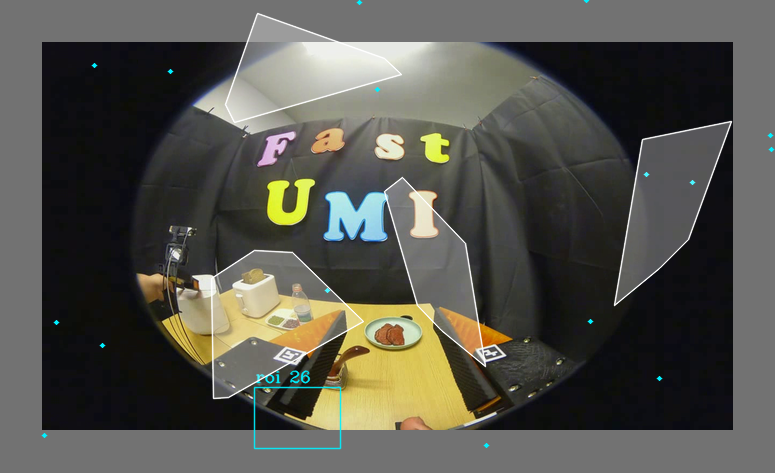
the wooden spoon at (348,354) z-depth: 24.2 cm.
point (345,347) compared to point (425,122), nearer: Point (345,347).
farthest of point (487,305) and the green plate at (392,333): Point (487,305).
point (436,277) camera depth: 90.6 cm.
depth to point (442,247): 91.6 cm.
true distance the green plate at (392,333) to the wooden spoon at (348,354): 28.3 cm.
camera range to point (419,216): 92.3 cm.
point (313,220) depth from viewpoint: 90.1 cm.
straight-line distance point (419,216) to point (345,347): 78.2 cm.
